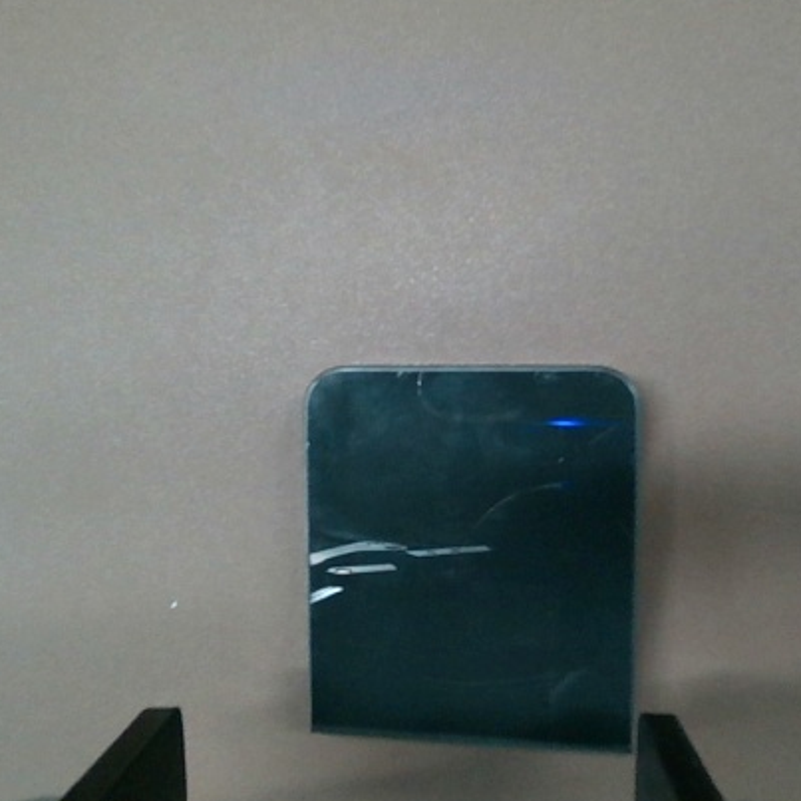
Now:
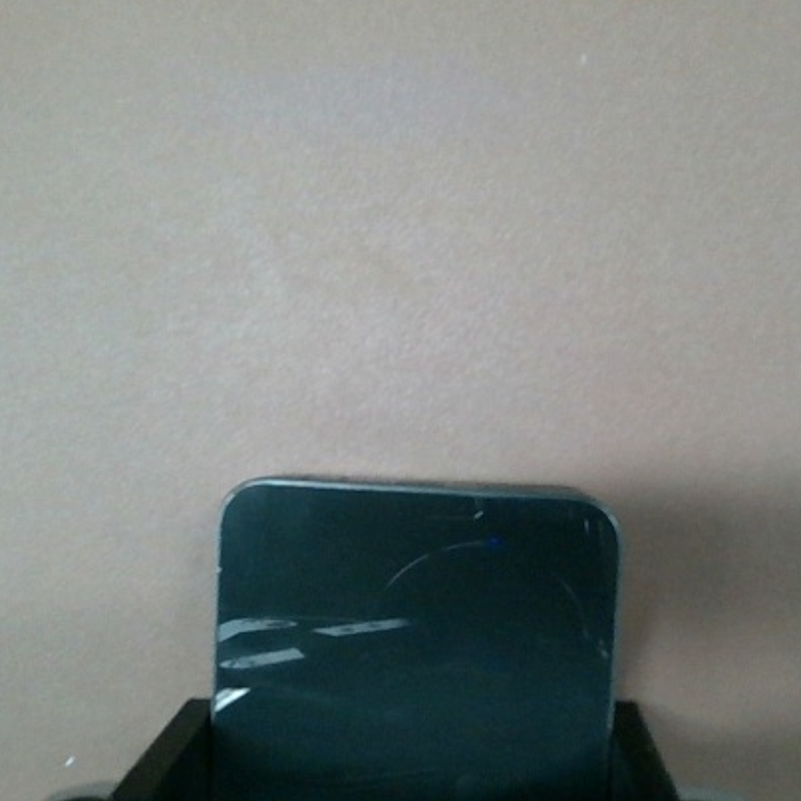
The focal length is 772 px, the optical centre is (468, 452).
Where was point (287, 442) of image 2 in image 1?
[335, 320]
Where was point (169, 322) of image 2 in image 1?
[230, 227]
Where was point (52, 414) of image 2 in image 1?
[138, 314]
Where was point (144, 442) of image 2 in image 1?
[216, 330]
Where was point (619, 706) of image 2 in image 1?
on the gripper
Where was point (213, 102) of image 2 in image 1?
[252, 34]
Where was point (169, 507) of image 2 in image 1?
[241, 384]
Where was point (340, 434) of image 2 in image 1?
[380, 309]
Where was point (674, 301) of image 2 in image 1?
[658, 169]
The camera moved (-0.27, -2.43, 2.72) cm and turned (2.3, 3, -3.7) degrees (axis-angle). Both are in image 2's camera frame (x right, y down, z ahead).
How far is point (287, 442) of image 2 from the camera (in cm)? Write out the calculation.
Same point in image 1: (335, 320)
Lens distortion: small
Corrected for the turn = (335, 320) rotated by (-2.3, -3, 3.7) degrees = (302, 341)
Disparity in y = 341 - 442 = -101 px
Pixels from centre = 341 - 452 = -111 px
Depth = (focal length * move down - pixels from centre * move ahead) / disparity = (772 * (-2.43) - (-111) * 2.72) / (-101) = (-1875.96 - (-301.92)) / (-101) = -1574.04 / (-101) = 15.6 cm
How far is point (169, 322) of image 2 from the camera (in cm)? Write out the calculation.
Same point in image 1: (230, 227)
Lens distortion: small
Corrected for the turn = (230, 227) rotated by (-2.3, -3, 3.7) degrees = (202, 240)
Disparity in y = 240 - 322 = -82 px
Pixels from centre = 240 - 452 = -212 px
Depth = (focal length * move down - pixels from centre * move ahead) / disparity = (772 * (-2.43) - (-212) * 2.72) / (-82) = (-1875.96 - (-576.64)) / (-82) = -1299.32 / (-82) = 15.8 cm
